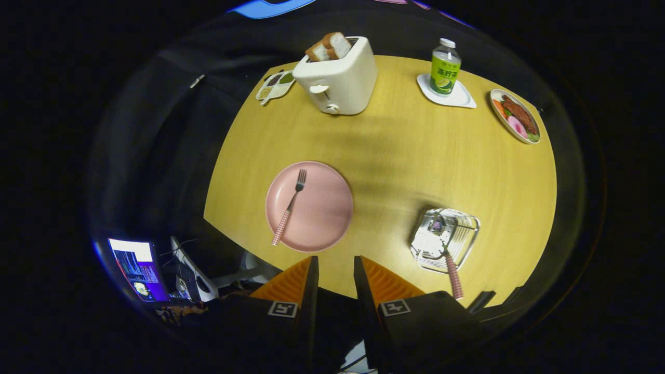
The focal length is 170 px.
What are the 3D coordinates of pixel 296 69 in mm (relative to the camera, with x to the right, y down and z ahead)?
(-78, -277, 238)

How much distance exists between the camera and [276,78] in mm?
477

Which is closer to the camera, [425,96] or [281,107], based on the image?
[425,96]

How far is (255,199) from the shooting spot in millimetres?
420

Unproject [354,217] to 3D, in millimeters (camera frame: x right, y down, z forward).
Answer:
(34, 55, 334)

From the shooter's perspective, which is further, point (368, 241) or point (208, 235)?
point (208, 235)

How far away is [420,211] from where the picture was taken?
0.967 ft

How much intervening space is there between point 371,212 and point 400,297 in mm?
253

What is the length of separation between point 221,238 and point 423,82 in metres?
1.424

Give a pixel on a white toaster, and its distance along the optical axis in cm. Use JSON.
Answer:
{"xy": [340, 78], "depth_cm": 22.8}

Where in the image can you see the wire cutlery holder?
(447, 239)

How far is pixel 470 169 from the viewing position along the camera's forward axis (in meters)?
0.266

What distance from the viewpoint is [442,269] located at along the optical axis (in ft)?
0.842

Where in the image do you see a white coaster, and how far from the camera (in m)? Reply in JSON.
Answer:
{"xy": [457, 96], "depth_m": 0.271}

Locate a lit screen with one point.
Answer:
[137,267]

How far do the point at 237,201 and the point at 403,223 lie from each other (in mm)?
443

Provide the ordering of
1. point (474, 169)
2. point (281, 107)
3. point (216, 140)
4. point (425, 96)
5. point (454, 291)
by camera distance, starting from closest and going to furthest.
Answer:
point (454, 291)
point (474, 169)
point (425, 96)
point (281, 107)
point (216, 140)

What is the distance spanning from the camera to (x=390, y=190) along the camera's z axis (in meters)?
0.319

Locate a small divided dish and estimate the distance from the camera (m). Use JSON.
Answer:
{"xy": [275, 85], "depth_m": 0.464}

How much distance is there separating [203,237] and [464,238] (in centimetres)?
128.0

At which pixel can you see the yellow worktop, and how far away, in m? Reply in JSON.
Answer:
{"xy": [405, 156], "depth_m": 0.317}

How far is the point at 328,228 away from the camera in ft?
1.120

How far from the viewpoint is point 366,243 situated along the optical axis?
318mm
